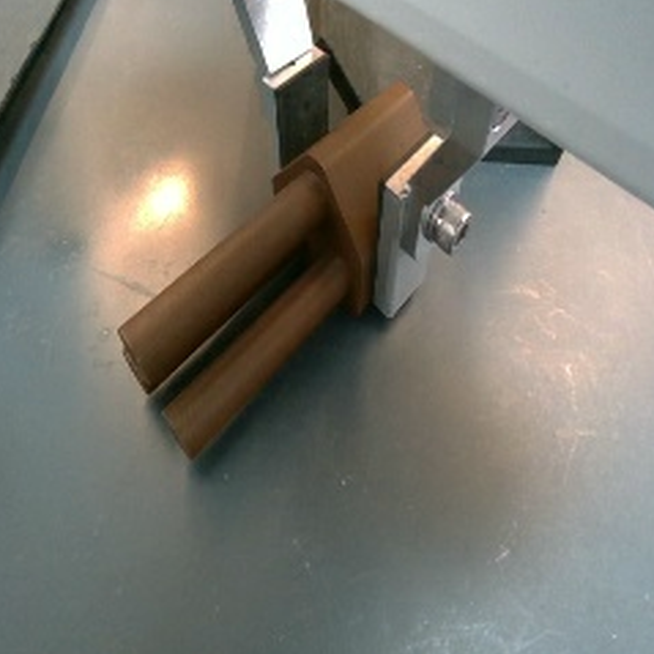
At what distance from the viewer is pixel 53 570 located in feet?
0.343

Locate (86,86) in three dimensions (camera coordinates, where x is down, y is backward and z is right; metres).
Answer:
(-0.080, -0.186, -0.107)

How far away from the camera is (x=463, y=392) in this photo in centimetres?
13.1

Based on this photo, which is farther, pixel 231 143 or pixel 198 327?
pixel 231 143

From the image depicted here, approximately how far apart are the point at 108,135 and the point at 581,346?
0.188 meters

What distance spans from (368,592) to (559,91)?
9.1 cm

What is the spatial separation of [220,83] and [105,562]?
153 mm

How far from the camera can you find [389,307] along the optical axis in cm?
13.4

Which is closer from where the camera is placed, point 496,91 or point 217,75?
point 496,91

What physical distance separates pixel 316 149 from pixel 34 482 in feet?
0.342

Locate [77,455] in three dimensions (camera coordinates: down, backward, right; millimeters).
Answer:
(27, -117, -68)

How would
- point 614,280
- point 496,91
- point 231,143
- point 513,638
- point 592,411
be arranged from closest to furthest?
1. point 496,91
2. point 513,638
3. point 592,411
4. point 614,280
5. point 231,143

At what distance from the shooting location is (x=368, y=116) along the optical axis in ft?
0.442

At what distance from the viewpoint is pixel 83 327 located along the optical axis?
13.4 centimetres

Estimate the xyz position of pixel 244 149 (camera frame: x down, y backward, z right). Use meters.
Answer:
(-0.055, -0.173, -0.034)

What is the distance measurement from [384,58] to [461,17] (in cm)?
13.6

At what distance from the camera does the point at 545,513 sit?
116mm

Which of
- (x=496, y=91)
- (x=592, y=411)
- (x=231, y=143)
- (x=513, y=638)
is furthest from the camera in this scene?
(x=231, y=143)

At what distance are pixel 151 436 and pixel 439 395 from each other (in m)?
0.084

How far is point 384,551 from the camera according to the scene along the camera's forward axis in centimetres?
11.0

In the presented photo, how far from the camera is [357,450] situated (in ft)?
0.399

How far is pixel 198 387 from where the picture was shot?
0.116m
